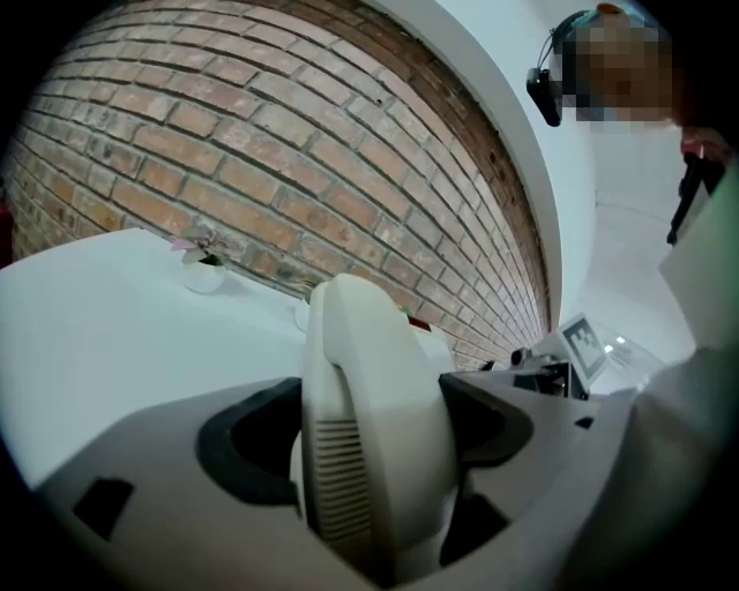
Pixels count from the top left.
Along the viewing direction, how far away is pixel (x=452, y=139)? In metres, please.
0.323 m
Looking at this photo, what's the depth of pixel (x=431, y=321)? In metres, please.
0.517 m
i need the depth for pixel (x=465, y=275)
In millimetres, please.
507 mm
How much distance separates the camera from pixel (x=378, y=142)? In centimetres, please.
27.8 cm
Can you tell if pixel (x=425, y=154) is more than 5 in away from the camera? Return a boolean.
true
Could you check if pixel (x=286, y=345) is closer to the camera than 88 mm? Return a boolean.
false
